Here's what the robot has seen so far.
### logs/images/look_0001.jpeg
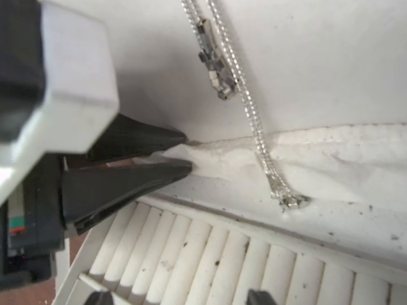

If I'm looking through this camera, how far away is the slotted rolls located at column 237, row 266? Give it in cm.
20.5
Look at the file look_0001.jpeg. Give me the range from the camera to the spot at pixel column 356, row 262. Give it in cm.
18.0
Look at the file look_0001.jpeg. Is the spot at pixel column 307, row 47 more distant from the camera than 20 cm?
no
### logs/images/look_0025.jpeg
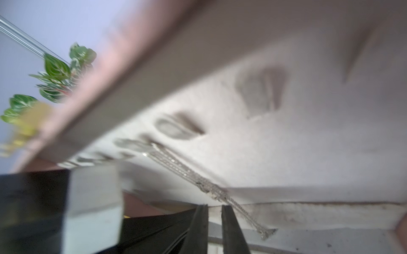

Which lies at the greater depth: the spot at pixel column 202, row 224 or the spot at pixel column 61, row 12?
spot at pixel column 61, row 12
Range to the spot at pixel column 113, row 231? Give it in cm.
7.1
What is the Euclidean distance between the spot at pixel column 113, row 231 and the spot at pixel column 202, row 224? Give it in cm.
4.4
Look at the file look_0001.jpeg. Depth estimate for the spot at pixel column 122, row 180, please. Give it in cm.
17.4
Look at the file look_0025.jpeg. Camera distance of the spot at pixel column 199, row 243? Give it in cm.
6.4
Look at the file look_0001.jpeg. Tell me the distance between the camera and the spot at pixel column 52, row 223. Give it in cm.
13.9
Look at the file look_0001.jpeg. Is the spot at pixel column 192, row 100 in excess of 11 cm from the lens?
yes
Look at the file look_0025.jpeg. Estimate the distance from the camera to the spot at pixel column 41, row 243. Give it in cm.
6.1
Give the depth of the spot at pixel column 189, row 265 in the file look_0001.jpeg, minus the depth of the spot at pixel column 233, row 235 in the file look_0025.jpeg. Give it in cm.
15.1
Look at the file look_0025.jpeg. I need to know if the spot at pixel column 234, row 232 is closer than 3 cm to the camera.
no
